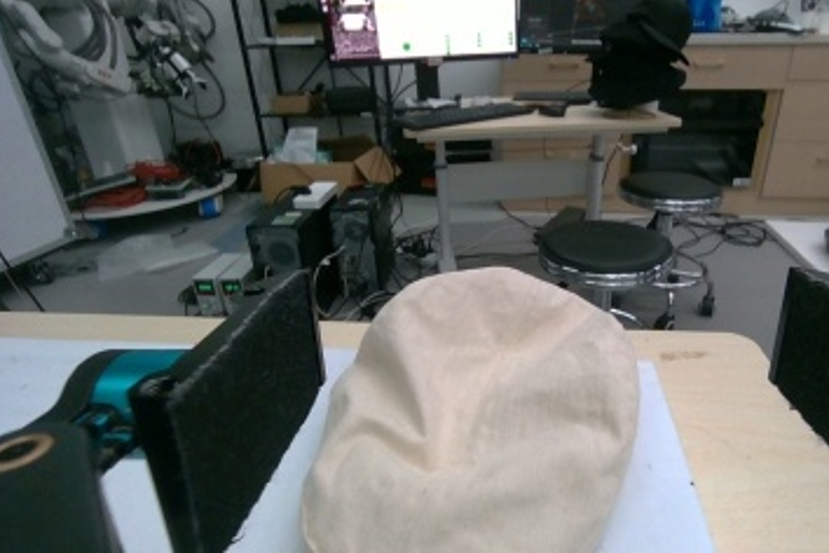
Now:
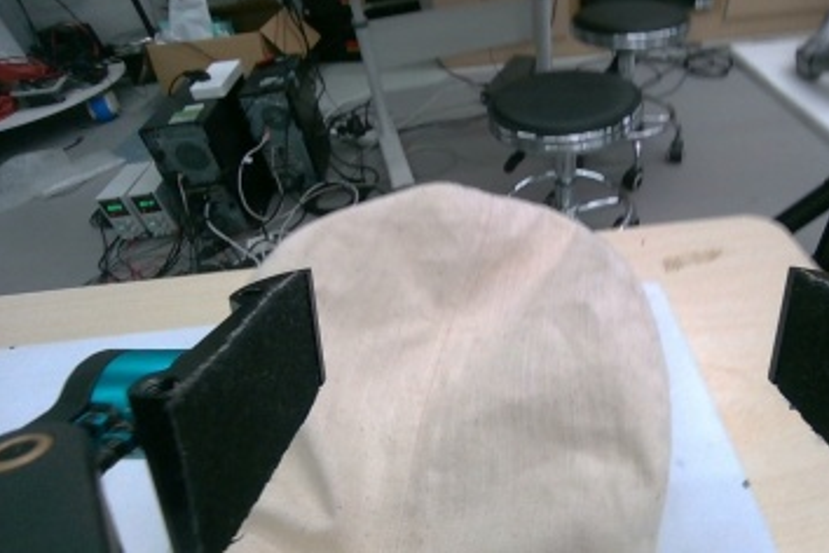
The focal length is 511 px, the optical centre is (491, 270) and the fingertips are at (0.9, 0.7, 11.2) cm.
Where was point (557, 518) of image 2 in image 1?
[560, 450]
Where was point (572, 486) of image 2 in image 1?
[571, 437]
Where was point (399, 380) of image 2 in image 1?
[467, 379]
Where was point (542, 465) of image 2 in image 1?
[554, 427]
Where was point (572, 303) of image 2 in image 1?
[584, 342]
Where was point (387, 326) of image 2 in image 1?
[464, 346]
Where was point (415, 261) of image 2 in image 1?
[487, 310]
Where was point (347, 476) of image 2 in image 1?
[433, 422]
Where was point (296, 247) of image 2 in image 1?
[418, 288]
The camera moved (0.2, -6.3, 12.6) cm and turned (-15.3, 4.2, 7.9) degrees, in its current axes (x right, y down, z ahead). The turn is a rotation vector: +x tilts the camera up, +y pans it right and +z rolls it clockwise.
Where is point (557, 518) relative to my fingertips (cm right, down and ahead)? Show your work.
In image 1: (560, 450)
Lens distortion: small
With the camera's turn undone = (560, 450) rotated by (15.3, -4.2, -7.9) degrees = (533, 298)
Disparity in y = 298 - 518 = -220 px
Pixels from centre = 298 - 270 = 28 px
Depth = (focal length · move down - pixels from centre · move ahead) / disparity = (511 · (-6.3) - 28 · 12.6) / (-220) = (-3219.3 - 352.8) / (-220) = -3572.1 / (-220) = 16.2 cm
Right of the camera = (x - centre x) · depth / focal length = (557 - 491) · 16.2 / 511 = 2.1 cm
Down from the camera = (y - centre y) · depth / focal length = (518 - 270) · 16.2 / 511 = 7.9 cm
Offset = (right, down, depth) - fingertips = (2.1, 7.9, 16.2) - (0.9, 0.7, 11.2) = (1.2, 7.2, 5.0) cm
Would the fingertips close on that exact spot? no
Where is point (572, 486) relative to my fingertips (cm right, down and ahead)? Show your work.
In image 1: (571, 437)
Lens distortion: small
With the camera's turn undone = (571, 437) rotated by (15.3, -4.2, -7.9) degrees = (542, 285)
Disparity in y = 285 - 486 = -201 px
Pixels from centre = 285 - 270 = 15 px
Depth = (focal length · move down - pixels from centre · move ahead) / disparity = (511 · (-6.3) - 15 · 12.6) / (-201) = (-3219.3 - 189) / (-201) = -3408.3 / (-201) = 17.0 cm
Right of the camera = (x - centre x) · depth / focal length = (572 - 491) · 17.0 / 511 = 2.7 cm
Down from the camera = (y - centre y) · depth / focal length = (486 - 270) · 17.0 / 511 = 7.2 cm
Offset = (right, down, depth) - fingertips = (2.7, 7.2, 17.0) - (0.9, 0.7, 11.2) = (1.8, 6.5, 5.8) cm
Would the fingertips close on that exact spot? no
